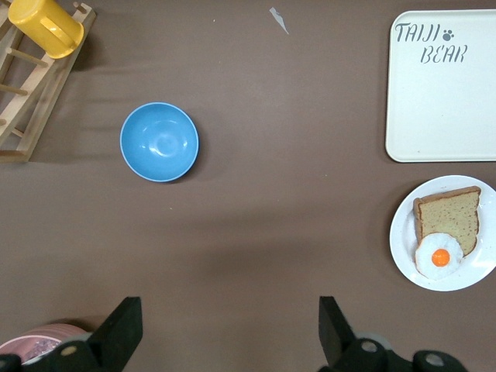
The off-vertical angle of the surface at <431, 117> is 90 degrees.
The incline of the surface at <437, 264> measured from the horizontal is 18 degrees.
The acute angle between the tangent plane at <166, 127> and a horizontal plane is 19 degrees.
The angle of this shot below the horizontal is 84 degrees.
